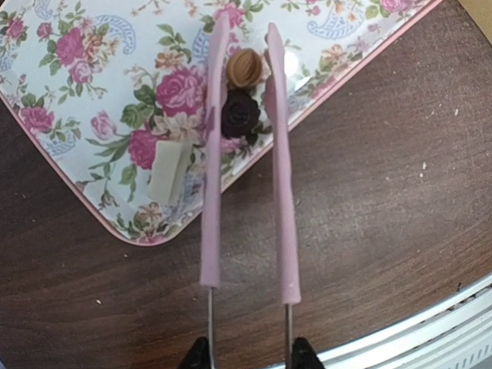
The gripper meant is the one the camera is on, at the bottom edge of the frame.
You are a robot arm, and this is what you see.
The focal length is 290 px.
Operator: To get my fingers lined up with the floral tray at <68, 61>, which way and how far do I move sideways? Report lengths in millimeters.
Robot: left 122
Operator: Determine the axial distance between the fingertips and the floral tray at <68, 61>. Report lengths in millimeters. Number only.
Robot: 114
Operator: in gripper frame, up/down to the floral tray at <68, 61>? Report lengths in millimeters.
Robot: up 107
